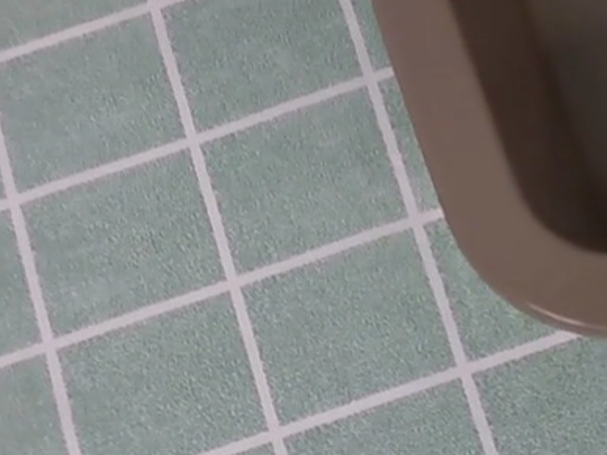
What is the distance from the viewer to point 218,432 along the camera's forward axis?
0.34m

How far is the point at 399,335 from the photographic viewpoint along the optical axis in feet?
1.11

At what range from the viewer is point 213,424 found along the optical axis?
1.125ft

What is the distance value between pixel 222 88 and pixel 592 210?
0.10 metres

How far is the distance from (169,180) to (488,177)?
0.13m

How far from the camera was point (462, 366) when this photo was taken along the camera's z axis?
1.094ft

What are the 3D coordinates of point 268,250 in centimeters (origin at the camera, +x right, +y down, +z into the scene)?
(-0.9, 0.6, 35.2)

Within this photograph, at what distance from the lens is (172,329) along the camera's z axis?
35.2 centimetres

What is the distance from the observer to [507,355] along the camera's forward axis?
1.089 ft

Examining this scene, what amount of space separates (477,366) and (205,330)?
0.07 metres

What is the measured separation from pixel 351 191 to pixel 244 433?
0.212 ft

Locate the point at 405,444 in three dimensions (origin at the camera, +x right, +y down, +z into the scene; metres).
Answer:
(0.024, 0.051, 0.331)

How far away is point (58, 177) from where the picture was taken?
37.0cm

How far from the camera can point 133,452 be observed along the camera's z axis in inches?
13.60

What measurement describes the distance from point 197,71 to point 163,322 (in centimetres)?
6.6

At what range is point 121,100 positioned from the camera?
1.220 feet

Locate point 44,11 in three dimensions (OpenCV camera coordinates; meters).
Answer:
(-0.067, -0.056, 0.384)
